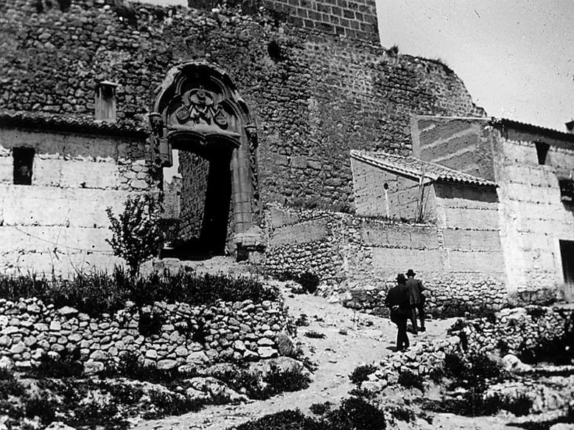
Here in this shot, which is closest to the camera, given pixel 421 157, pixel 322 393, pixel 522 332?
pixel 322 393

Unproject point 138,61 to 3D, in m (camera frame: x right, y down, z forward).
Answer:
(-4.41, -4.56, 20.17)

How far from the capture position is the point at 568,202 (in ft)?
76.7

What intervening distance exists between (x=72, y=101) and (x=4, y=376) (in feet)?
34.1

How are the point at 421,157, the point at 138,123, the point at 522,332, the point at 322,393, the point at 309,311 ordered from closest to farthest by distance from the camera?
1. the point at 322,393
2. the point at 522,332
3. the point at 309,311
4. the point at 138,123
5. the point at 421,157

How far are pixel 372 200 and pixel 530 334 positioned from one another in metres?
9.07

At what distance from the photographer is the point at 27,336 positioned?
11.6 meters

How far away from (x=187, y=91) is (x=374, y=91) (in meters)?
7.33

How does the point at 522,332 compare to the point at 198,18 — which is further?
the point at 198,18

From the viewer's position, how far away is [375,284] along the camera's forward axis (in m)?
18.1

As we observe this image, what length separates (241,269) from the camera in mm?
19490

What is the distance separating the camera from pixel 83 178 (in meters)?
16.4

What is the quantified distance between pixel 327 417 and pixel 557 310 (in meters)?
6.42

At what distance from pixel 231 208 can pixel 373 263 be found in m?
5.12

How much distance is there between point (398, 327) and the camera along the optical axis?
1423cm

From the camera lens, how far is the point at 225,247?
69.0 ft

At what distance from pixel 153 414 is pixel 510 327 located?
24.9ft

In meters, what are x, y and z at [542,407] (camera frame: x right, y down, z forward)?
(4.09, 3.08, 10.86)

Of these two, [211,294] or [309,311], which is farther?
[309,311]

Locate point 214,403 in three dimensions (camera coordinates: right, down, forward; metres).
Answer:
(-1.16, 3.03, 10.93)

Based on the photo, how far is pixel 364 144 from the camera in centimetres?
2365

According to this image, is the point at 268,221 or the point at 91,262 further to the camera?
the point at 268,221

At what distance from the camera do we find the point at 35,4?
63.2 ft
